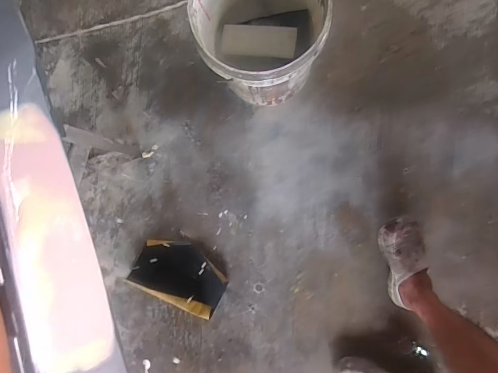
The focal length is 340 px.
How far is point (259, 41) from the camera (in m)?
0.93
